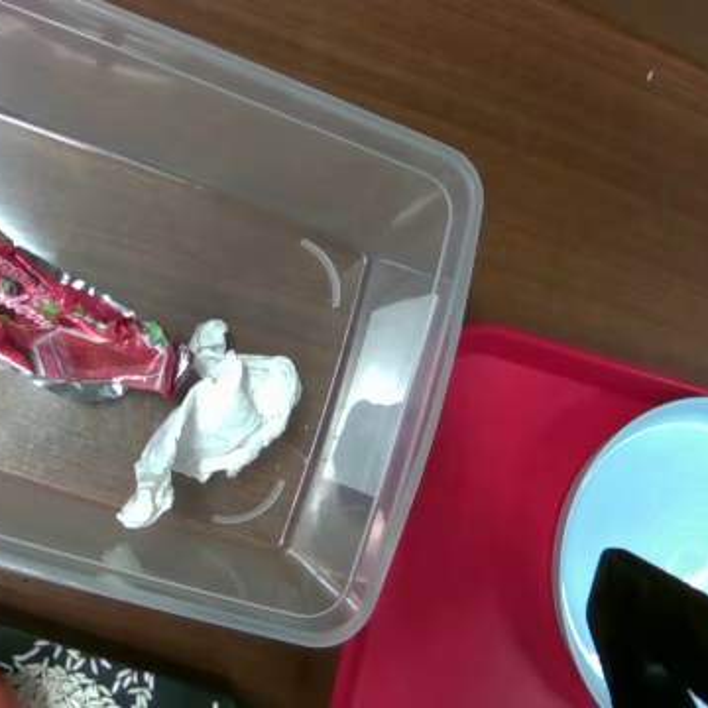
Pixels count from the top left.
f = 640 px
> How far forward until the jaws are level with the white tissue?
165 mm
> Looking down the gripper's axis, how far ahead of the tips is the red snack wrapper?
187 mm
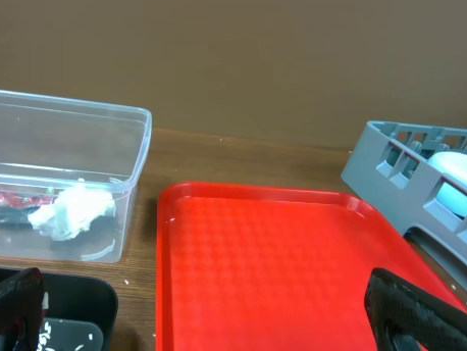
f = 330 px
> How far forward until the jaws are level with the white tissue?
155 mm
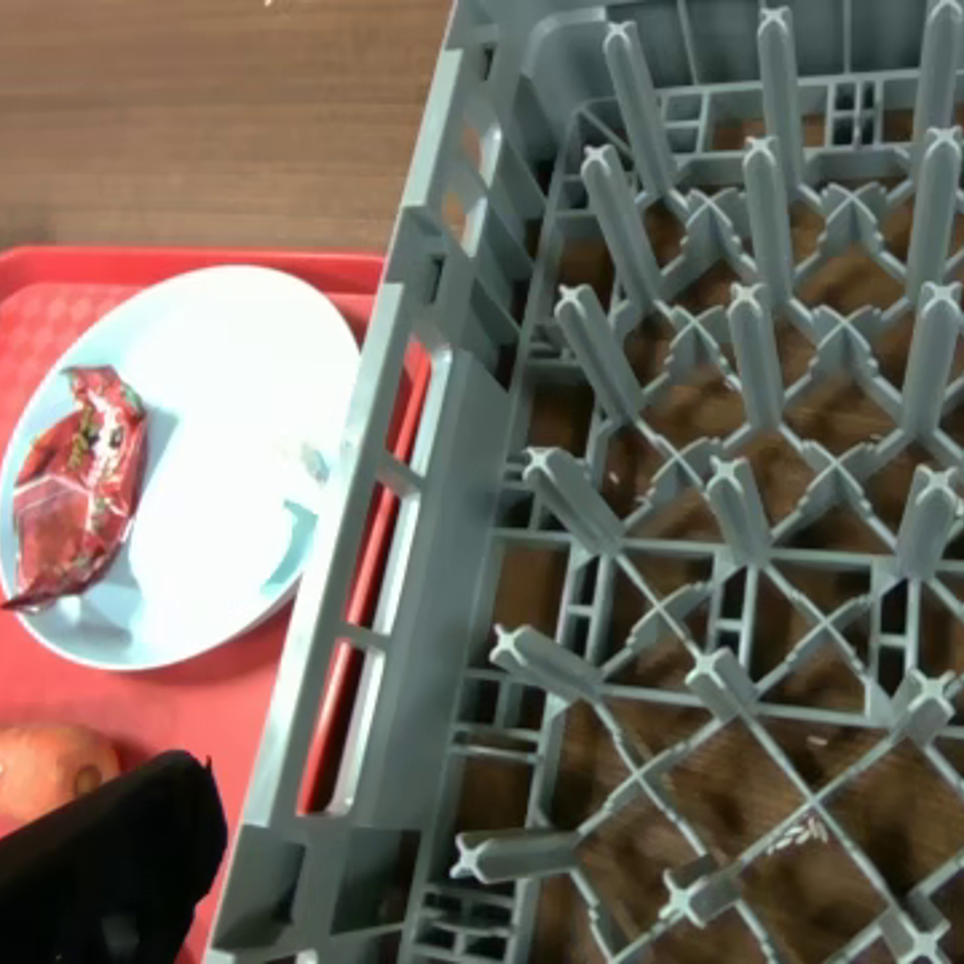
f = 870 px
> How far forward until the jaws are level with the plate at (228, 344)?
319 mm
